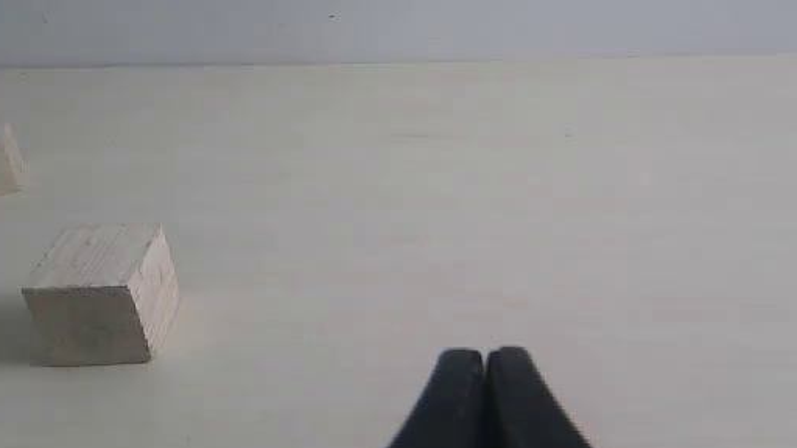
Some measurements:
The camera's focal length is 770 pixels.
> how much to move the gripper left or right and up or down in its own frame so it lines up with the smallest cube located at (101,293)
17.0 centimetres to the left; 9.4 centimetres down
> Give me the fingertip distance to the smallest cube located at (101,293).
about 29.2 centimetres
